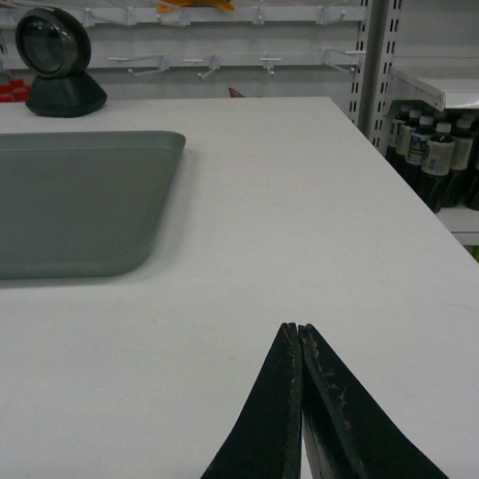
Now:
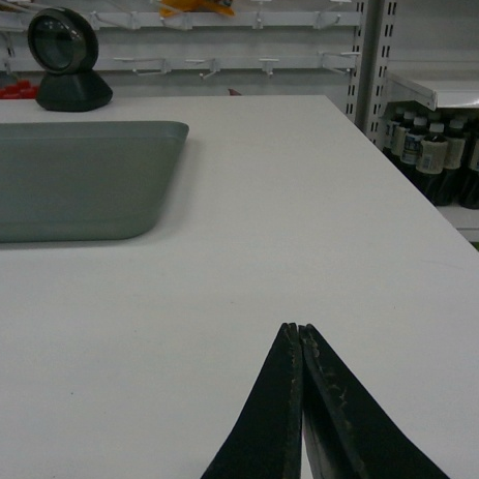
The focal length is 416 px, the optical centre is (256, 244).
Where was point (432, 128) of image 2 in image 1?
[439, 128]
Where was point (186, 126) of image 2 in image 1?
[183, 137]
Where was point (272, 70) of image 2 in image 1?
[273, 68]
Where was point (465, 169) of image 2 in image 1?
[472, 169]
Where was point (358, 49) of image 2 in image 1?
[362, 44]
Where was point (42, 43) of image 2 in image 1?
[32, 45]
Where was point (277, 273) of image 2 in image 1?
[282, 318]
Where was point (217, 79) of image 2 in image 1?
[217, 76]
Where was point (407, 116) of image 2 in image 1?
[412, 114]
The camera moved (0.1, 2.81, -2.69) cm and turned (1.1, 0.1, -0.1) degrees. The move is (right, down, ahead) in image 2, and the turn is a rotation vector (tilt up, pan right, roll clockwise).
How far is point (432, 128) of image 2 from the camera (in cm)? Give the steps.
In image 1: (439, 128)
Lens distortion: small
Corrected for the turn = (439, 128) rotated by (-1.1, -0.1, 0.1) degrees = (437, 137)
Parallax in y = 137 - 128 = 9 px, too small to triangulate
Estimated depth ≈ 98.4 cm
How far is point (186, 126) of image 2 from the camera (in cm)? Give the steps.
In image 1: (183, 137)
Lens distortion: small
Corrected for the turn = (183, 137) rotated by (-1.1, -0.1, 0.1) degrees = (183, 145)
Parallax in y = 145 - 126 = 19 px
Pixels from centre = 145 - 244 = -99 px
Depth = (focal length × move down - pixels from centre × move ahead) / parallax = (416 × 2.81 - (-99) × (-2.69)) / 19 = (1168.96 - 266.31) / 19 = 902.65 / 19 = 47.5 cm
